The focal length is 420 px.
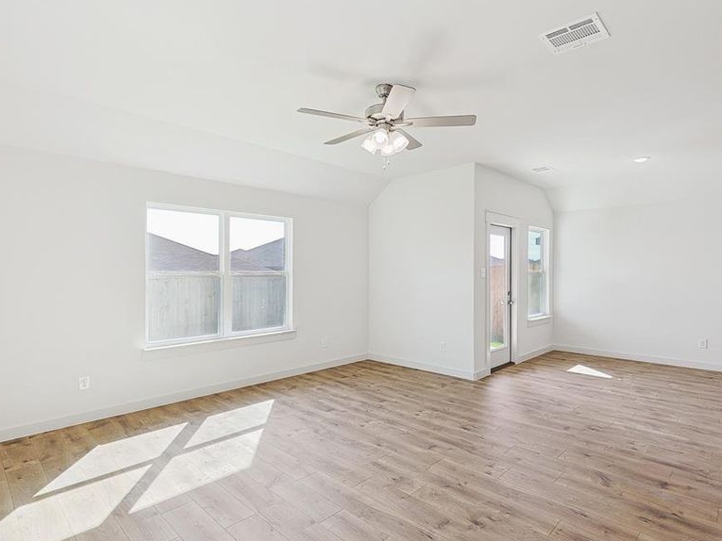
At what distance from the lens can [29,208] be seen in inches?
142

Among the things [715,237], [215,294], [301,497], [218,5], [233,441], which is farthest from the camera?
[715,237]

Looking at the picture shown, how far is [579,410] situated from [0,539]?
15.1ft

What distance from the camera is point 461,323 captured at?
545 cm

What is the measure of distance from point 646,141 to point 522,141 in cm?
125

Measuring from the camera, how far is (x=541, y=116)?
144 inches

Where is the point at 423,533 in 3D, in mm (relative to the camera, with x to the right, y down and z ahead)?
(336, 1425, 2256)

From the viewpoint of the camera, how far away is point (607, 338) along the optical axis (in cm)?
692

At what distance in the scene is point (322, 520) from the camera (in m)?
2.37

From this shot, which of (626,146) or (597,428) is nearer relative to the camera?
(597,428)

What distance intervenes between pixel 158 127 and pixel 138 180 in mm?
730

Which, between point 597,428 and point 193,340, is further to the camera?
point 193,340

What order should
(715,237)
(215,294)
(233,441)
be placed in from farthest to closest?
(715,237) > (215,294) > (233,441)

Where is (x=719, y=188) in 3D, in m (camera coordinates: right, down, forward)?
(4.97, -1.13, 5.83)

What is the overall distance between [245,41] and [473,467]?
3192mm

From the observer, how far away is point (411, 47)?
8.26 feet

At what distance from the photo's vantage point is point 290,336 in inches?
220

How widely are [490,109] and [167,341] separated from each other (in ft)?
13.0

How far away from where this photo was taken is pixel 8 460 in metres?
3.09

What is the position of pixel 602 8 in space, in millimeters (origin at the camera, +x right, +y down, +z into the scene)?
(1242, -1352, 2159)

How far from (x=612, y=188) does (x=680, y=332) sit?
2.38m

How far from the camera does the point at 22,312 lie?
3.55 m

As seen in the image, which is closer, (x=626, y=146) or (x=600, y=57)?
(x=600, y=57)
